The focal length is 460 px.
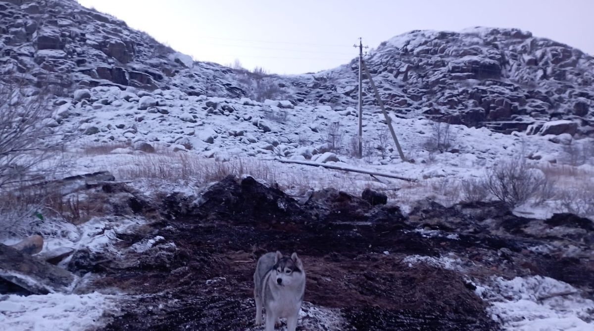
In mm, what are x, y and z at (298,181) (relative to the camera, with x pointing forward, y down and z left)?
(14266, 496, -53)

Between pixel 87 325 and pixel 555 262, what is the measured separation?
726 centimetres

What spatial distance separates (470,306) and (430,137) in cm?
2608

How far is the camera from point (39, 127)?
752 centimetres

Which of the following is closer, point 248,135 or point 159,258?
point 159,258

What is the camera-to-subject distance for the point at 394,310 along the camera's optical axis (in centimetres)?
564

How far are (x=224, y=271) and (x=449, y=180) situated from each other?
11377 millimetres

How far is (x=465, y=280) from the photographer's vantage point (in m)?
6.69

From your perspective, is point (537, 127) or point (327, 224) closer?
point (327, 224)

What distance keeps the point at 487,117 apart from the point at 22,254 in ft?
135

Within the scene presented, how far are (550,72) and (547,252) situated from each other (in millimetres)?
45274

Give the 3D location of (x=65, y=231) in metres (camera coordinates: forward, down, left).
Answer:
(7.05, 1.01, 3.53)

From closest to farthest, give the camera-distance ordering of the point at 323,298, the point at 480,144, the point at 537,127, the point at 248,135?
the point at 323,298 → the point at 248,135 → the point at 480,144 → the point at 537,127

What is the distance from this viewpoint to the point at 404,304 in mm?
5879

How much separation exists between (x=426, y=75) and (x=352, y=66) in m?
9.51

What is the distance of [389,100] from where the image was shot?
4531 cm

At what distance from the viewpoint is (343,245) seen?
852cm

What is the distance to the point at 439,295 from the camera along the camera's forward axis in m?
6.15

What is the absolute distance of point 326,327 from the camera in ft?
16.3

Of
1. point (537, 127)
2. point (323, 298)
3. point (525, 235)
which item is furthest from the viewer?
point (537, 127)

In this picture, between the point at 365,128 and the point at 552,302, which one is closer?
the point at 552,302

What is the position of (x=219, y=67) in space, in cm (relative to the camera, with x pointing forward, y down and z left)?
(4906, -1037, 827)

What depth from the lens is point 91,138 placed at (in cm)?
2155
